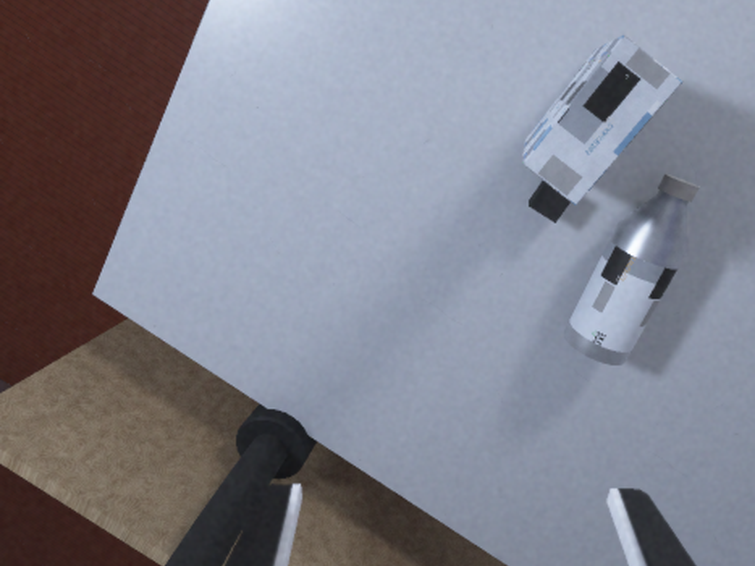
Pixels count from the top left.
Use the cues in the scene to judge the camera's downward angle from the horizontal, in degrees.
66
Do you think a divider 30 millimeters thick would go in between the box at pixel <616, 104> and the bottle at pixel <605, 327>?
Yep
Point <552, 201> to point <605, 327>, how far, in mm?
123
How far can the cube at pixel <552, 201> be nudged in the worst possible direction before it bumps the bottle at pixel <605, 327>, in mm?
45
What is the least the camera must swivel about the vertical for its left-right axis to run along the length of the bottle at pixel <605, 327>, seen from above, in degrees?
73
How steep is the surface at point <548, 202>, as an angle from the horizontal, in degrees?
0
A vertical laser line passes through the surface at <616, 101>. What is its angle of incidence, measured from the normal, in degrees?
0
